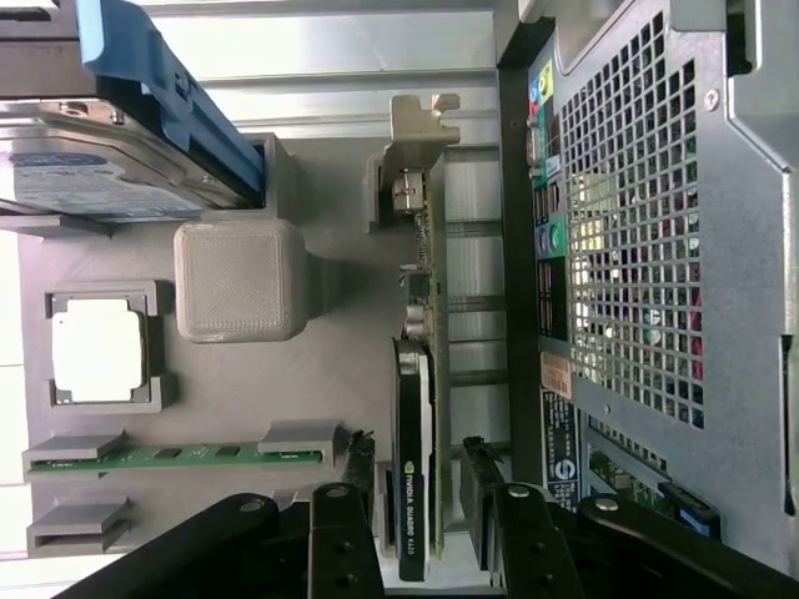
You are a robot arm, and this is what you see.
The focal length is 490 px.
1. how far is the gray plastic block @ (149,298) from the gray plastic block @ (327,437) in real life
~11.1 cm
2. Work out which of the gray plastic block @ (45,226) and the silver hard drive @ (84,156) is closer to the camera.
The silver hard drive
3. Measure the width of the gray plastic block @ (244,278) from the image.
~3.0 cm
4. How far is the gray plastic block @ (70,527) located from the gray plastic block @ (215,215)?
~16.5 cm
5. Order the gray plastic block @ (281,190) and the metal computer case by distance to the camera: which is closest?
The metal computer case
